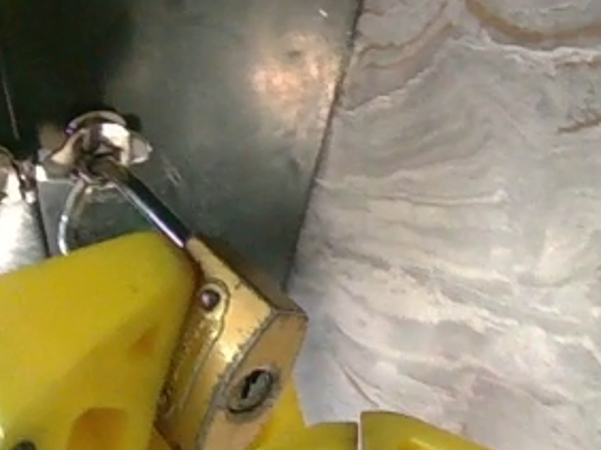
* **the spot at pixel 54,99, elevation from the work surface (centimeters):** 6
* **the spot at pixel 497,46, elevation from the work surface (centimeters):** 0
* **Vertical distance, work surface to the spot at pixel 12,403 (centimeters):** 8
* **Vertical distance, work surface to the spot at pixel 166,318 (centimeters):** 5
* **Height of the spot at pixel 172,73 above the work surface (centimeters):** 4
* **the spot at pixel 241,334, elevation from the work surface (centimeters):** 4
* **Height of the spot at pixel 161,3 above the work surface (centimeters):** 4
